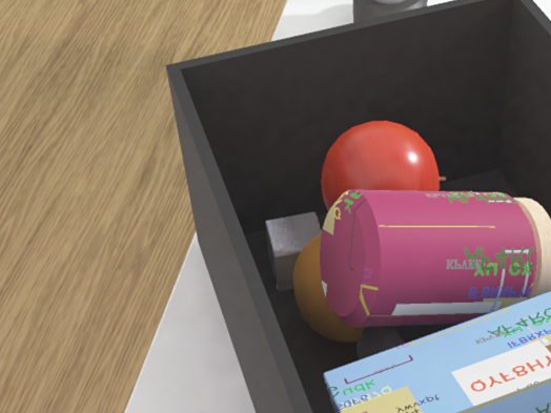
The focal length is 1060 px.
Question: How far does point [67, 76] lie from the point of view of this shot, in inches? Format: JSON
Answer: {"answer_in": 93}

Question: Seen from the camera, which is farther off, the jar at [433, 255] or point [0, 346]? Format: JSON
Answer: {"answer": "point [0, 346]"}

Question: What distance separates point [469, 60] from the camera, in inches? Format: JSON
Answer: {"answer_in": 30}

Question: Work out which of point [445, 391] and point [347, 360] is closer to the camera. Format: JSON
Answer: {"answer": "point [445, 391]"}

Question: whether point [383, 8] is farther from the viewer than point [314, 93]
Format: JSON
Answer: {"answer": true}

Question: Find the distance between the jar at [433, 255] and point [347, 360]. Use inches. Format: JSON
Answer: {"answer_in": 8}

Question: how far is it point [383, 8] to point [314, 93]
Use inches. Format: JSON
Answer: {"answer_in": 10}

